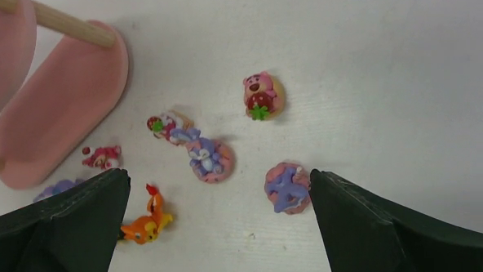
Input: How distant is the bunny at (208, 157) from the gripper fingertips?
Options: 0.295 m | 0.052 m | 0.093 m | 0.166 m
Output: 0.295 m
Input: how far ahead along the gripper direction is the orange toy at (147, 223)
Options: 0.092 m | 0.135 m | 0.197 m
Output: 0.092 m
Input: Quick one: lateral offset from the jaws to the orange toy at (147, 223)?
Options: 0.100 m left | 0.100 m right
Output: 0.100 m left
